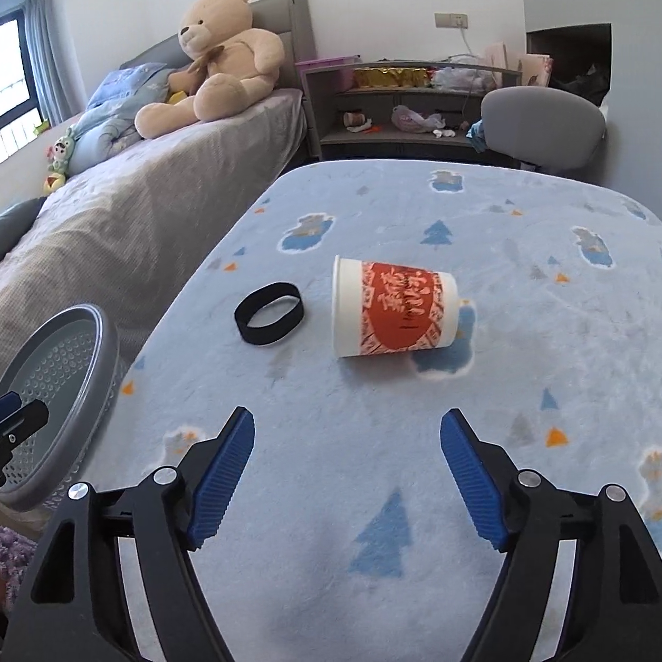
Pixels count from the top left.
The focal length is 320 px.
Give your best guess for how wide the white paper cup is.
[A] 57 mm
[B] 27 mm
A
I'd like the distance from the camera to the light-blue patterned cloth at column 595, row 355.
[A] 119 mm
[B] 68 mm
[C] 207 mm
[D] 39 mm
C
